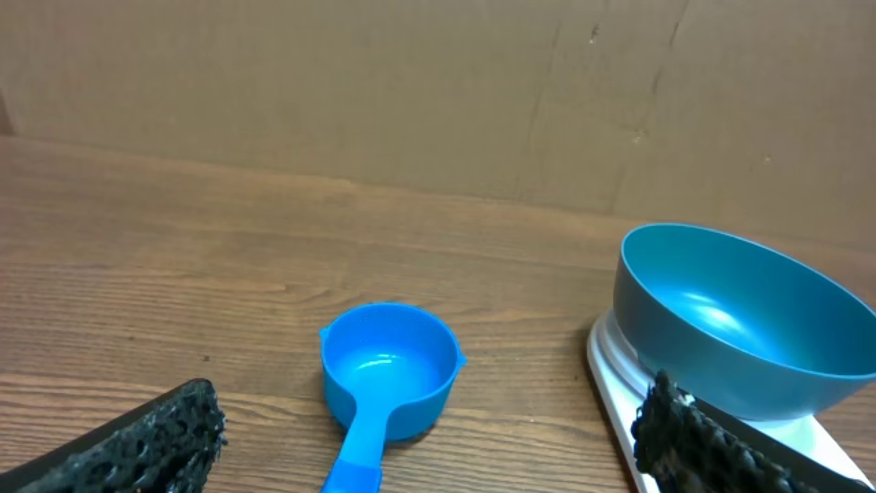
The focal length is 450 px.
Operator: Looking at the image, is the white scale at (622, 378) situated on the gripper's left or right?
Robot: right
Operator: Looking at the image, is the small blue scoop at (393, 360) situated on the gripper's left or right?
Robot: left
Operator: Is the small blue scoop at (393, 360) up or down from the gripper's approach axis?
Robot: down
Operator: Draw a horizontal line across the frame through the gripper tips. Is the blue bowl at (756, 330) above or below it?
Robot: above
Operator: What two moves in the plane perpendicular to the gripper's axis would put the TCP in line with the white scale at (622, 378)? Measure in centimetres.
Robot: 13.1 right, 15.1 down
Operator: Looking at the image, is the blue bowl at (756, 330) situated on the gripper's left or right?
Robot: right
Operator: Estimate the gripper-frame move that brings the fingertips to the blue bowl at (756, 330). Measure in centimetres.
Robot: 25.5 right, 14.4 down, 21.9 forward
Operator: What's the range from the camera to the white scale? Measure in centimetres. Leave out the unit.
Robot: 31.6
